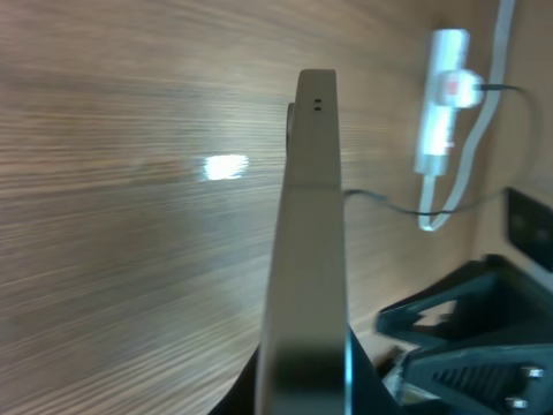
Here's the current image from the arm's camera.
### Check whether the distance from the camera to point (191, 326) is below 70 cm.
yes

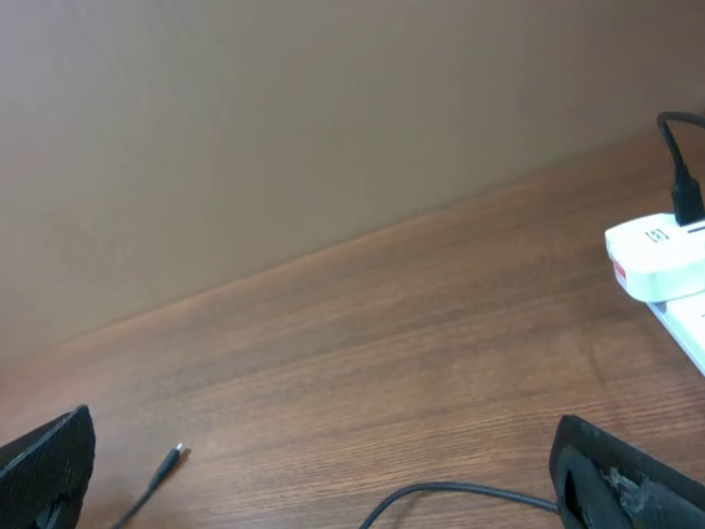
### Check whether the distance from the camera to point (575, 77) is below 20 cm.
no

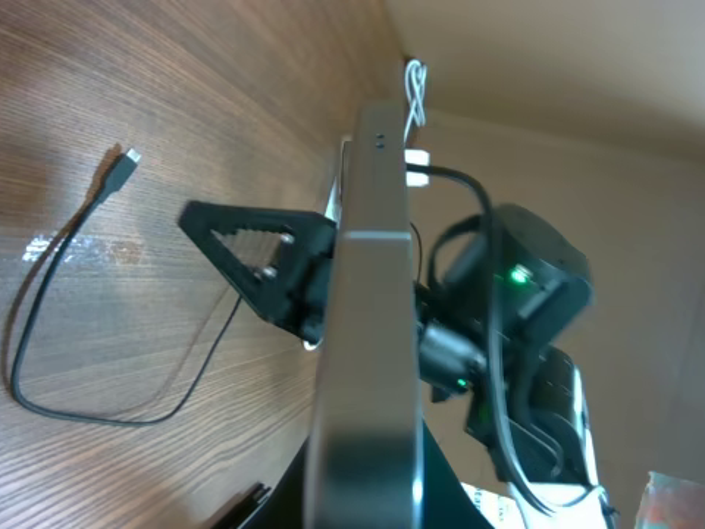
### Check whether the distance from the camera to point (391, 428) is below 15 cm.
yes

